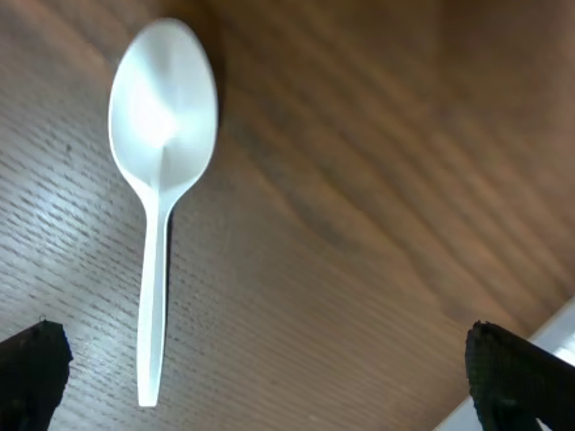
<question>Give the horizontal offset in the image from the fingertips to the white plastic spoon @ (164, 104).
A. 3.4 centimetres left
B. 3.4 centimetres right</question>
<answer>A</answer>
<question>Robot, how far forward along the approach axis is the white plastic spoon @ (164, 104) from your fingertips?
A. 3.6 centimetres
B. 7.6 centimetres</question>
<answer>B</answer>
